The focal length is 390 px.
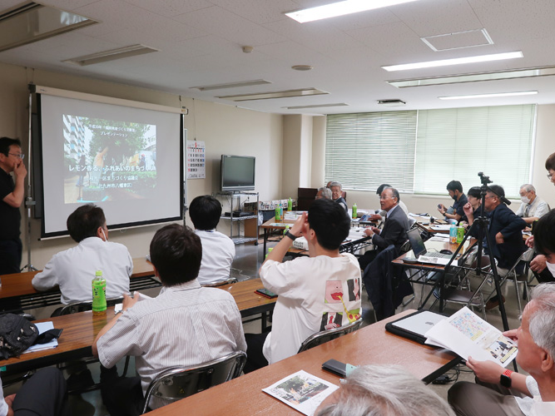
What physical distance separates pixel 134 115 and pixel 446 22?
14.3 ft

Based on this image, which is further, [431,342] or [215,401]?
[431,342]

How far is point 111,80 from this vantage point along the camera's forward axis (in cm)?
540

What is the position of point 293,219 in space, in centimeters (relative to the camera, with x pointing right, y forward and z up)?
(24, 599, -17)

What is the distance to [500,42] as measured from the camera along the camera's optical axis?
3.49m

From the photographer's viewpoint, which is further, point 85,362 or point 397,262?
point 397,262

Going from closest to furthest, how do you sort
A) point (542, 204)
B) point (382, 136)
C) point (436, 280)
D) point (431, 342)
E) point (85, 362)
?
point (431, 342) → point (85, 362) → point (436, 280) → point (542, 204) → point (382, 136)

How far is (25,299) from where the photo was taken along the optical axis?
285cm

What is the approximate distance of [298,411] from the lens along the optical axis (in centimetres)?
122

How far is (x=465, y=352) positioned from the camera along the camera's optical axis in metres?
1.61

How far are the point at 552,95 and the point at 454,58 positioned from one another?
323cm

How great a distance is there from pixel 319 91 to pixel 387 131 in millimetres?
3054

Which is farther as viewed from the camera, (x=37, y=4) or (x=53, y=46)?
(x=53, y=46)

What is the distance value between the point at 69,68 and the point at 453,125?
22.5 ft

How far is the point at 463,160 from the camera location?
7.89m

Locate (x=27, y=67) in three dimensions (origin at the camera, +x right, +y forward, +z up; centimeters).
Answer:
(-299, 466, 168)

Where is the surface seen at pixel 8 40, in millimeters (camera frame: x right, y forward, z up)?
(-2464, 3554, 1537)

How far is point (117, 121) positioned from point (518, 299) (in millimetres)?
5480

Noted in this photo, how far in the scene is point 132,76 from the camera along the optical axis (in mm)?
5161

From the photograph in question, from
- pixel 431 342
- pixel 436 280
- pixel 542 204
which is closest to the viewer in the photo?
pixel 431 342

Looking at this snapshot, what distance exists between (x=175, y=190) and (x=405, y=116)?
198 inches

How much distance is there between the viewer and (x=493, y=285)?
4769mm

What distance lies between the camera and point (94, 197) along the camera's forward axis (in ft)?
17.6
